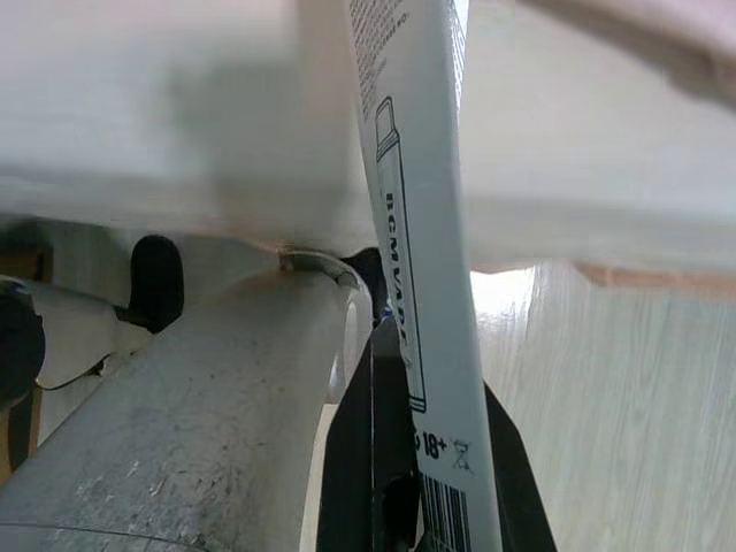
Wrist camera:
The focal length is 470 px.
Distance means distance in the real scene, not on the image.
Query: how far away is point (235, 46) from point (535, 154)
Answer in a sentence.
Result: The vector from point (535, 154) to point (235, 46) has a length of 10.3 cm.
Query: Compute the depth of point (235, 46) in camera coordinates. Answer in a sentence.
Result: Looking through the camera, point (235, 46) is about 15.2 cm away.
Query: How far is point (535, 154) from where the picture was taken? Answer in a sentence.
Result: Relative to the camera, point (535, 154) sits at a depth of 14.5 cm.
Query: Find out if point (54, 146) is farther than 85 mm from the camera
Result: Yes
